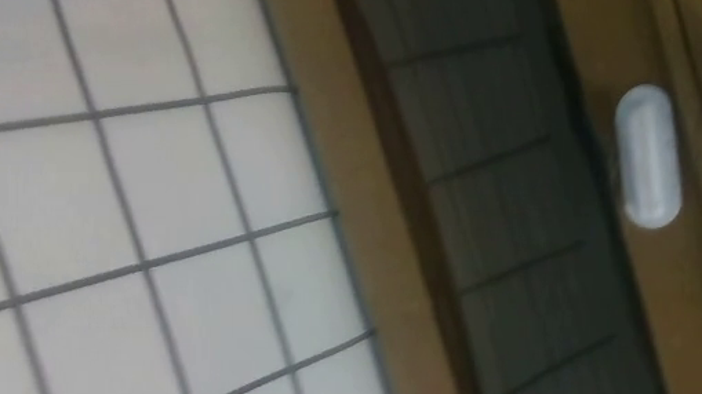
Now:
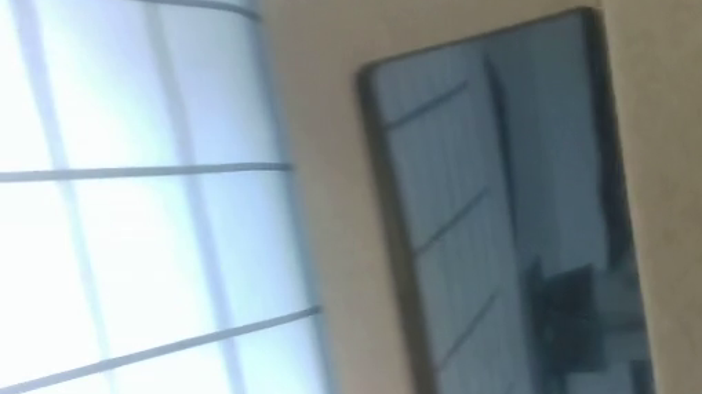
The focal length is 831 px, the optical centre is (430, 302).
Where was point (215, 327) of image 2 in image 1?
[239, 228]
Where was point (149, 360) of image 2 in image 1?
[182, 256]
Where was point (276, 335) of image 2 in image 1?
[297, 235]
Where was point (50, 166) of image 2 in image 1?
[77, 102]
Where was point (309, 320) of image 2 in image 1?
[328, 221]
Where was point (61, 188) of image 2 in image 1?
[89, 119]
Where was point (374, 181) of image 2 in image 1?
[359, 86]
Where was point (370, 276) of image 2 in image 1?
[369, 172]
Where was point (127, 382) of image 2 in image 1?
[164, 274]
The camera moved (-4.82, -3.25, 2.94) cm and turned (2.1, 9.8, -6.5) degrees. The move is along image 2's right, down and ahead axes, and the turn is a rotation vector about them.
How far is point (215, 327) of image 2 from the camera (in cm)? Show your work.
In image 1: (239, 228)
Lens distortion: small
Corrected for the turn = (239, 228) rotated by (-2.1, -9.8, 6.5) degrees = (91, 225)
Shift in x = 91 - 215 = -124 px
Pixels from centre = 91 - 430 = -339 px
Depth = (focal length * move right - pixels from centre * move ahead) / shift = (831 * (-4.82) - (-339) * 2.94) / (-124) = (-4005.42 - (-996.66)) / (-124) = -3008.76 / (-124) = 24.3 cm
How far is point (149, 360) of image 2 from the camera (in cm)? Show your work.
In image 1: (182, 256)
Lens distortion: small
Corrected for the turn = (182, 256) rotated by (-2.1, -9.8, 6.5) degrees = (24, 246)
Shift in x = 24 - 149 = -125 px
Pixels from centre = 24 - 430 = -406 px
Depth = (focal length * move right - pixels from centre * move ahead) / shift = (831 * (-4.82) - (-406) * 2.94) / (-125) = (-4005.42 - (-1193.64)) / (-125) = -2811.78 / (-125) = 22.5 cm
